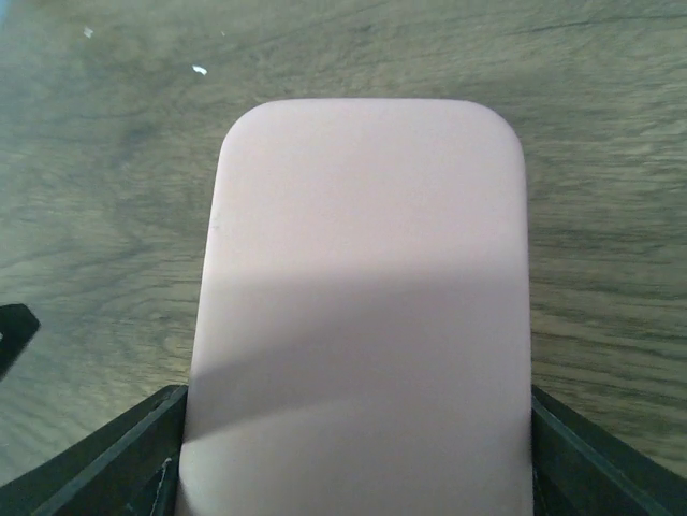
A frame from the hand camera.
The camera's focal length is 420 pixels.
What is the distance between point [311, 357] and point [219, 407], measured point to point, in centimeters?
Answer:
2.1 centimeters
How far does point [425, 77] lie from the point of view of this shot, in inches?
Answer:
7.6 inches
